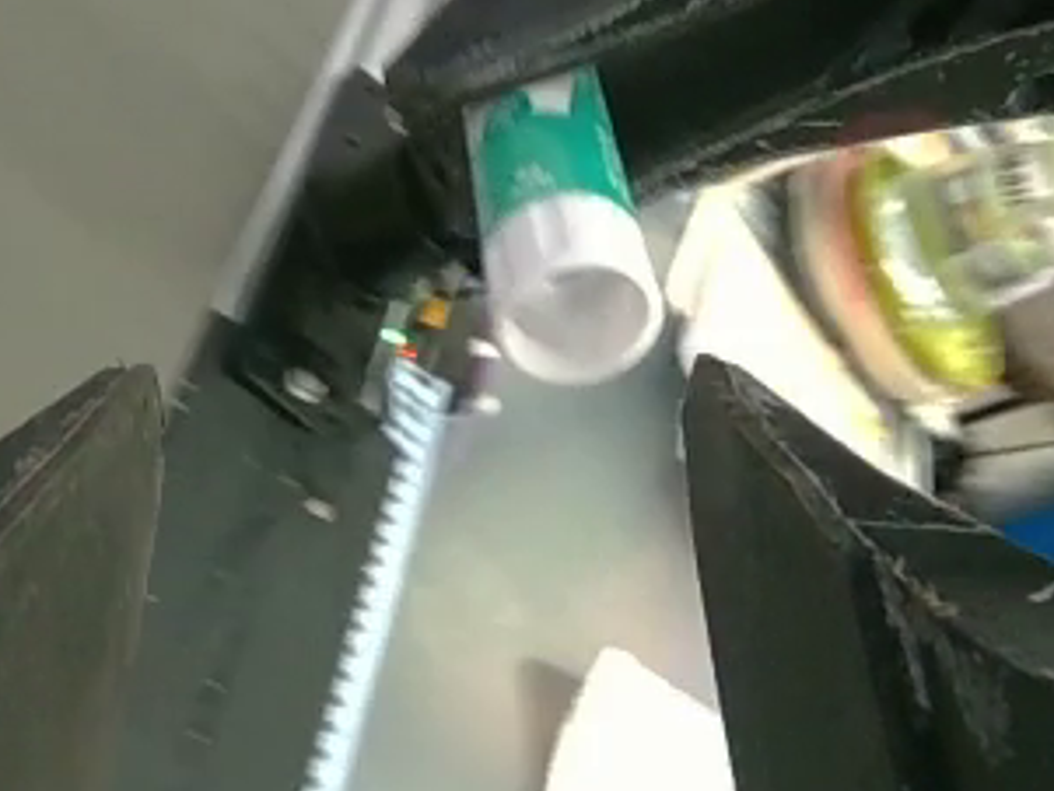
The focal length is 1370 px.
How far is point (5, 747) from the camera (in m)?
0.092
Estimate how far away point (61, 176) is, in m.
0.537
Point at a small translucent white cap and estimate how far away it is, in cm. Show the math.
Location: (565, 260)
Opposite edges: (549, 197), (595, 384)
Apparent size = sqrt((595 - 549)**2 + (384 - 197)**2) = 193 px
True size ~ 2.3 cm
Distance = focal length * true size / apparent size = 1370 * 2.3 / 193 = 16.3 cm
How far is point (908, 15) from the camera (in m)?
0.181
